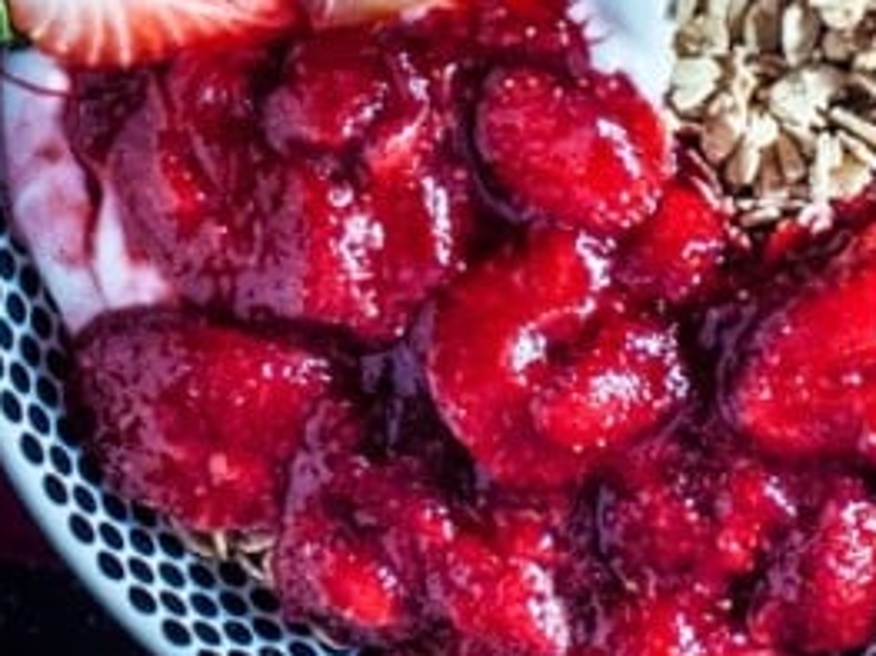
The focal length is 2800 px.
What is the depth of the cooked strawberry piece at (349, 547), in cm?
32.1
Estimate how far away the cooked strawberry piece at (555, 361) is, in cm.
31.5
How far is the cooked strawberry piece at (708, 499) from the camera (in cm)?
31.8
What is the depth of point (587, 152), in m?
0.317
